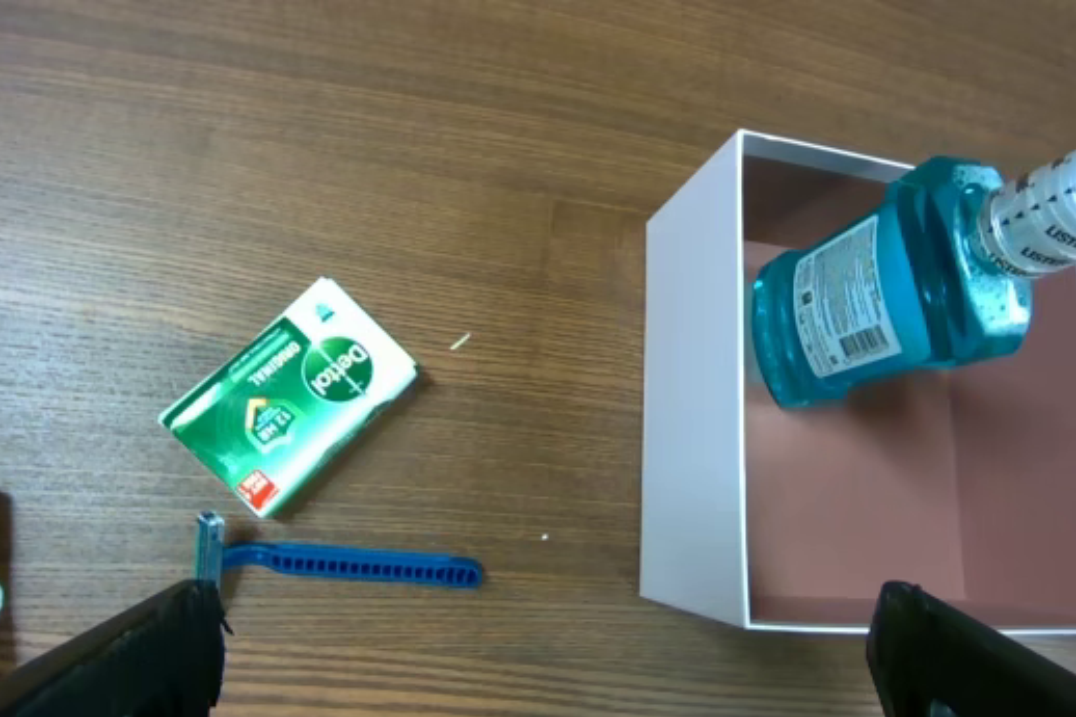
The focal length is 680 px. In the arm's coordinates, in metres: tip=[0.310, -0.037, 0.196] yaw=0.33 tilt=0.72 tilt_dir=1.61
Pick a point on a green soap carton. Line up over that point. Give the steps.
Green soap carton: pixel (283, 406)
Spot straight below the gripper: (428, 556)
Gap right in the image ≈ -0.060 m
Gap up in the image ≈ 0.059 m
Image right, in the arm's axes = (cos(yaw), sin(yaw)) = (cos(0.33), sin(0.33)) = (0.946, 0.324)
Image up, in the arm's axes = (-sin(yaw), cos(yaw)) = (-0.324, 0.946)
Move = gap right × image right + gap up × image up = -0.060 × (0.946, 0.324) + 0.059 × (-0.324, 0.946) = (-0.076, 0.036) m
Goal = tip + move = (0.310, -0.037) + (-0.076, 0.036) = (0.234, -0.001) m
Distance to move = √((-0.076)² + 0.036²) = 0.084 m
Already lined up (within 0.02 m)? 0.084 ≥ 0.02, so no
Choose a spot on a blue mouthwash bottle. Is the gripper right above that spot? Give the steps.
Blue mouthwash bottle: pixel (888, 302)
Spot straight below the gripper: (428, 556)
Gap right in the image ≈ 0.165 m
Gap up in the image ≈ 0.099 m
Image right, in the arm's axes = (cos(yaw), sin(yaw)) = (cos(0.33), sin(0.33)) = (0.946, 0.324)
Image up, in the arm's axes = (-sin(yaw), cos(yaw)) = (-0.324, 0.946)
Move = gap right × image right + gap up × image up = 0.165 × (0.946, 0.324) + 0.099 × (-0.324, 0.946) = (0.124, 0.147) m
Goal = tip + move = (0.310, -0.037) + (0.124, 0.147) = (0.434, 0.110) m
Distance to move = √(0.124² + 0.147²) = 0.192 m
Lined up (within 0.02 m)? 0.192 ≥ 0.02, so no
